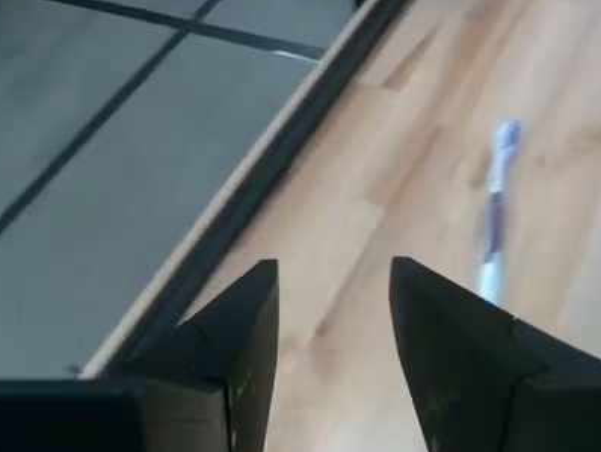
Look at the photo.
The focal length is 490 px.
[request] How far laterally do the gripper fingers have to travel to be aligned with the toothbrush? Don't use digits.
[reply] Sixteen centimetres right.
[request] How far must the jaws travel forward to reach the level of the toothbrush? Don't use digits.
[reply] Twenty-eight centimetres.
